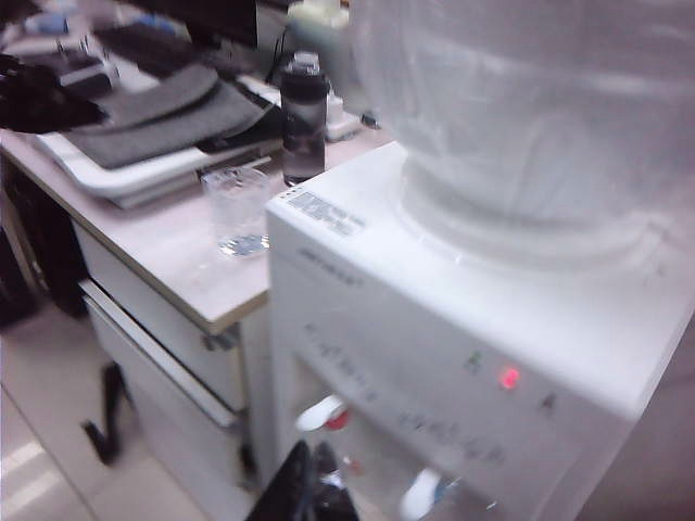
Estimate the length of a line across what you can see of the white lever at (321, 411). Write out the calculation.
Physical size ≈ 4.6 cm
Edges: (299, 429), (340, 398)
Apparent size = sqrt((340 - 299)^2 + (429 - 398)^2) = 51 px
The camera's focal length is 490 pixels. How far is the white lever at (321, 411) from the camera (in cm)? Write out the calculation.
Distance from the camera = focal length * physical size / apparent size = 490 * 4.6 / 51 = 44.2 cm
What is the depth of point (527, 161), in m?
0.28
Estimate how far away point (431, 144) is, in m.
0.30
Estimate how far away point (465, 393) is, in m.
0.33
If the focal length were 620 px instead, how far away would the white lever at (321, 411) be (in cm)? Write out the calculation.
Distance from the camera = focal length * physical size / apparent size = 620 * 4.6 / 51 = 55.9 cm
